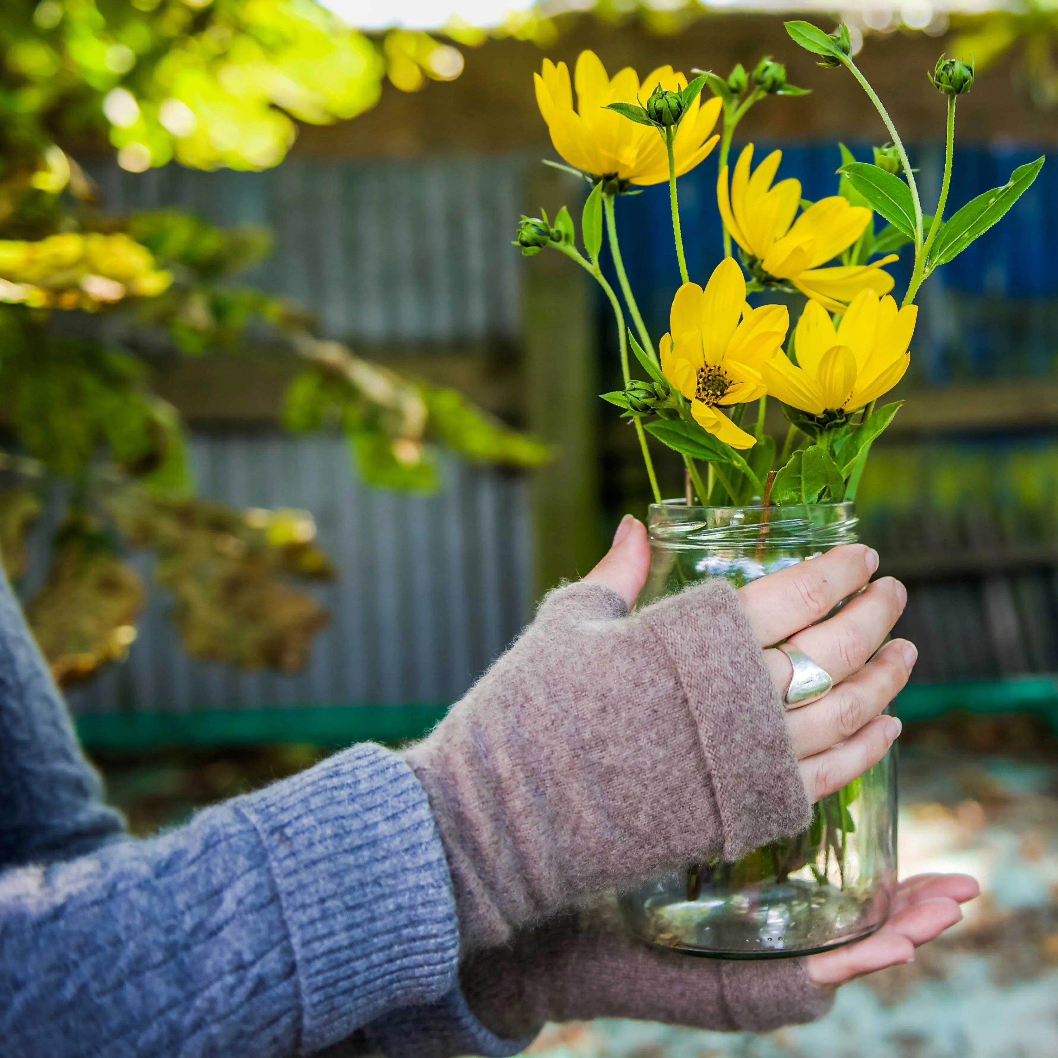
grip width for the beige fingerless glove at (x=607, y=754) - 3.5 inches
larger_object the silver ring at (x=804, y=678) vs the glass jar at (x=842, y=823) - the glass jar
